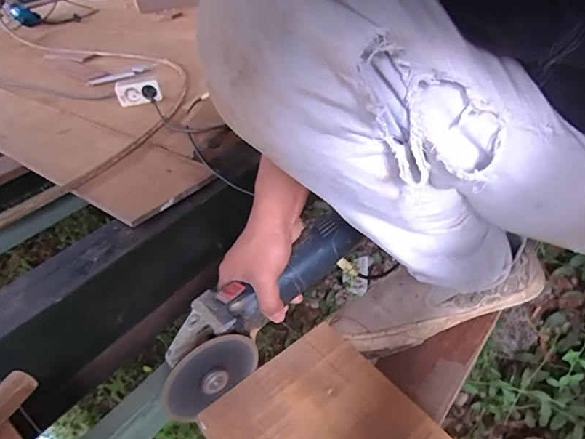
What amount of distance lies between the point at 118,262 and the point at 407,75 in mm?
568

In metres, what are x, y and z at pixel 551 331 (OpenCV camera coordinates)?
(0.892, 0.385, 1.362)

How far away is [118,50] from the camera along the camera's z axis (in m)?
1.462

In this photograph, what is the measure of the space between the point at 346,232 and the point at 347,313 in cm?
10.0

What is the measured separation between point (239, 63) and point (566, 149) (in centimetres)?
22.0

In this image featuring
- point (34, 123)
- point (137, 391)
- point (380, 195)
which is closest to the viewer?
point (380, 195)

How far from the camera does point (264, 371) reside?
1.451 feet

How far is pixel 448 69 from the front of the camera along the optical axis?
0.816 ft

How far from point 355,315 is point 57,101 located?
1.044 m

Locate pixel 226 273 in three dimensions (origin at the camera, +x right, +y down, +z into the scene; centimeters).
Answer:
(-7.2, 6.1, 46.1)

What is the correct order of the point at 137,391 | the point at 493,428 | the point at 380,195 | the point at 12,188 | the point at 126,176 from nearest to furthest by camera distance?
the point at 380,195 → the point at 137,391 → the point at 126,176 → the point at 12,188 → the point at 493,428

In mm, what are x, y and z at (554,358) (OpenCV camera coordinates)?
(863, 459, 1296)

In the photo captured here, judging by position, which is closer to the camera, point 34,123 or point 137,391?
point 137,391

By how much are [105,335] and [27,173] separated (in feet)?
1.418

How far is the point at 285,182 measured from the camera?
45.0cm

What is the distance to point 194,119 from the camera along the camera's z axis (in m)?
0.877

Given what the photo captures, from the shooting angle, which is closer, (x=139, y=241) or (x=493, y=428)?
(x=139, y=241)

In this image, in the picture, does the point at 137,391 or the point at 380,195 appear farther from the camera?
the point at 137,391

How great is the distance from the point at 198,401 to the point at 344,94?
1.078 feet

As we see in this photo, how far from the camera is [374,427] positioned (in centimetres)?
38.2

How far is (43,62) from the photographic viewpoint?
1.429 m

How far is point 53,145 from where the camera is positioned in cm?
97.3

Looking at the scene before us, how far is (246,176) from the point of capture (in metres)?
0.812
